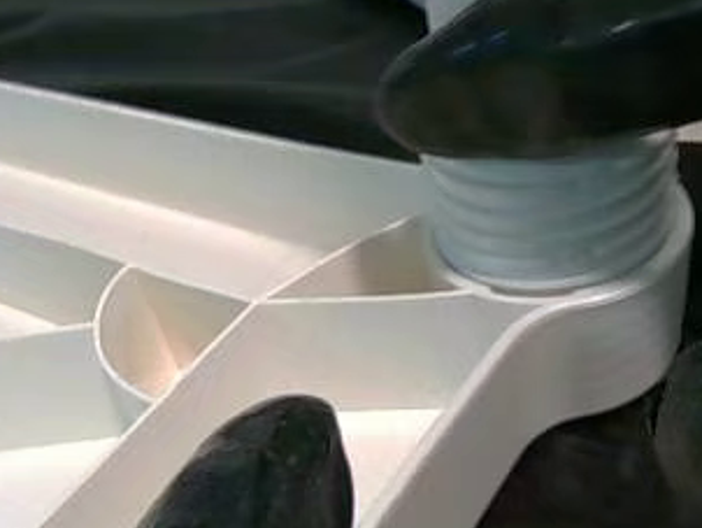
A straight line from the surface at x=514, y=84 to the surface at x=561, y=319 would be 0.047 meters long.
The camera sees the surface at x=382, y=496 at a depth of 0.138 meters.
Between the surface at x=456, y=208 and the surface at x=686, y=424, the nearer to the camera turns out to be the surface at x=686, y=424.
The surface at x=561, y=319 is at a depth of 0.164 meters.
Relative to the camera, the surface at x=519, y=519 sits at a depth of 0.168 meters.
